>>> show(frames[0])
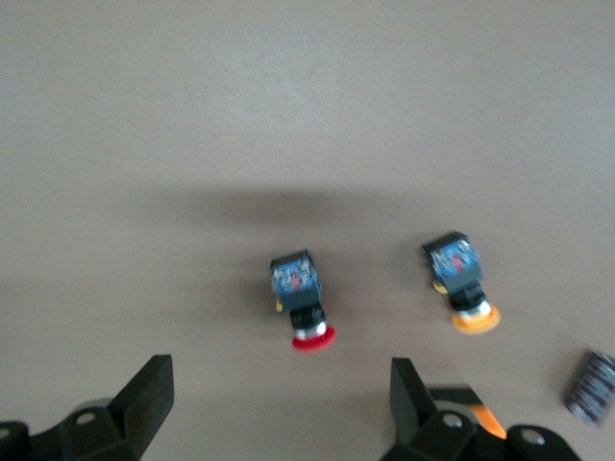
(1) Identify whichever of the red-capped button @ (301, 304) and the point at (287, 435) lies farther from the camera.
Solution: point at (287, 435)
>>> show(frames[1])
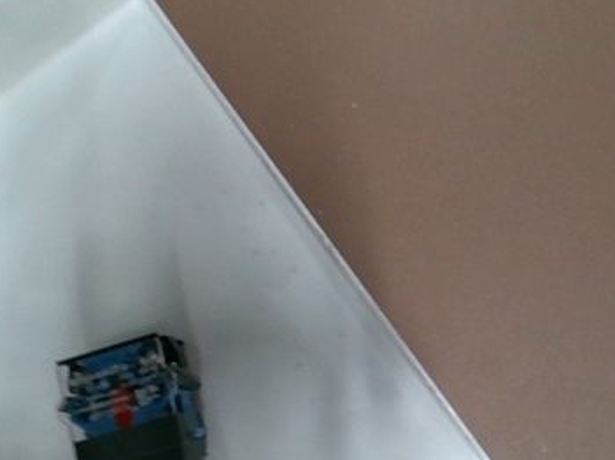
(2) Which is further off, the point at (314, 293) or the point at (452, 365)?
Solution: point at (452, 365)
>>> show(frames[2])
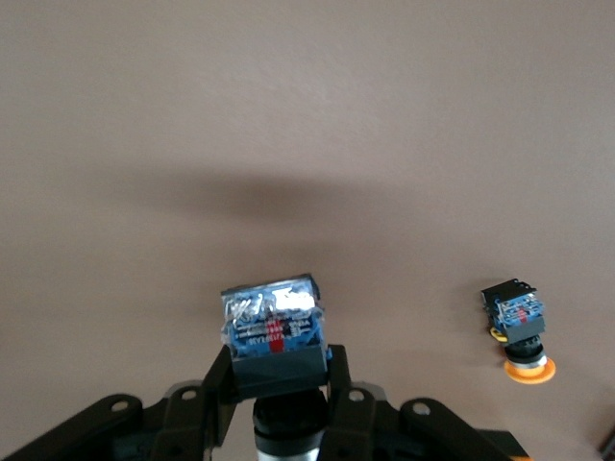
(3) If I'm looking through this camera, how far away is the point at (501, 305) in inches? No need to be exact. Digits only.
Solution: 12
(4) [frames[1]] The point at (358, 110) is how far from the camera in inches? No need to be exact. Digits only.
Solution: 15
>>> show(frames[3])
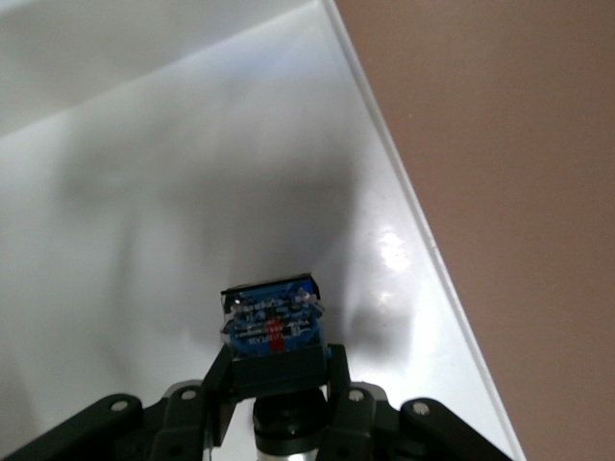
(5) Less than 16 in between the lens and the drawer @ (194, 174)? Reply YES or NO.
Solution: YES.
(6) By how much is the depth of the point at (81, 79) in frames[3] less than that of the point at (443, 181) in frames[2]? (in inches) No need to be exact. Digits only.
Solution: 3
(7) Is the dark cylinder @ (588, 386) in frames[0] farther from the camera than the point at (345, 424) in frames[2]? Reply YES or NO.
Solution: YES.
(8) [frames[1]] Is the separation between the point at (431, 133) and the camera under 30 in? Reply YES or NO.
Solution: YES.
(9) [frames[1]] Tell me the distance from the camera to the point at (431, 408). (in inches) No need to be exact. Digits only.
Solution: 8
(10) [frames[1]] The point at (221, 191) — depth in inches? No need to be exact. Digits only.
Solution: 10
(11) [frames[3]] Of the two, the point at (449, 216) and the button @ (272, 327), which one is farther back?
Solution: point at (449, 216)
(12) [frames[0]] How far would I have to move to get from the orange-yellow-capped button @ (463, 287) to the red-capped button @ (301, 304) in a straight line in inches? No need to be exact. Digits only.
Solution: 5
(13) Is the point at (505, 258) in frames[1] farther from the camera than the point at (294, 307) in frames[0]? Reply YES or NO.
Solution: YES.
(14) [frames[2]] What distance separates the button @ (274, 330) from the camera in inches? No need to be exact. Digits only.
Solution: 5
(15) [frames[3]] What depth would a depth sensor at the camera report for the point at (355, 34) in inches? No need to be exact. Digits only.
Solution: 10
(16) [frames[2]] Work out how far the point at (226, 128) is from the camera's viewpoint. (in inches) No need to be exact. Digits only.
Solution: 11
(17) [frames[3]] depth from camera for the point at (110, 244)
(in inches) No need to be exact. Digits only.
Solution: 9
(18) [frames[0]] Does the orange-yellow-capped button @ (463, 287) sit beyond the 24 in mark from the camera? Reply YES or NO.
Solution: NO.
